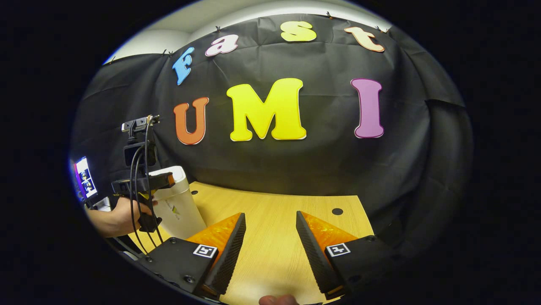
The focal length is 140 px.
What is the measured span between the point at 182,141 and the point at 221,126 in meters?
0.330

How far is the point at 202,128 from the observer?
64.7cm

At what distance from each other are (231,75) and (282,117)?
38.3 centimetres

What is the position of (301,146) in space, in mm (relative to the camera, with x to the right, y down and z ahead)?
(128, -50, 554)

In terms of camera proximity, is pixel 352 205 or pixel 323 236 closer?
pixel 323 236

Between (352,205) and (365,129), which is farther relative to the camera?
(352,205)

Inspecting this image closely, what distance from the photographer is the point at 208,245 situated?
7.4 cm

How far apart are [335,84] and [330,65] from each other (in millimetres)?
127

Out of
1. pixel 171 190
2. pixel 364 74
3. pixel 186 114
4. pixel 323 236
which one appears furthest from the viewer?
pixel 186 114

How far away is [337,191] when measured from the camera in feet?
2.051

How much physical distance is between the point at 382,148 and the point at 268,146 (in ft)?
1.763

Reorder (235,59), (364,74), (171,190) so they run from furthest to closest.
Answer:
(235,59), (364,74), (171,190)

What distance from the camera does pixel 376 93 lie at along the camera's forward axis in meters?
0.387

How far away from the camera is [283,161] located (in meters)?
0.604

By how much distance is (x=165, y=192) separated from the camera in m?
0.283

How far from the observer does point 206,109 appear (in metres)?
0.616

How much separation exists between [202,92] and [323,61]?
0.645 meters

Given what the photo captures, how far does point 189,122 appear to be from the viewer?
65.9 centimetres

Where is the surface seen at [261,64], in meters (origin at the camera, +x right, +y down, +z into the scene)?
(-0.046, -0.506, 0.503)

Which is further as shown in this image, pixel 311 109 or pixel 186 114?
pixel 186 114

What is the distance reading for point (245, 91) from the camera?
0.549 meters

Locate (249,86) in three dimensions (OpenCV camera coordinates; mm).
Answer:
(-103, -371, 540)

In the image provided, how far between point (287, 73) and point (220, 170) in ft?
2.118
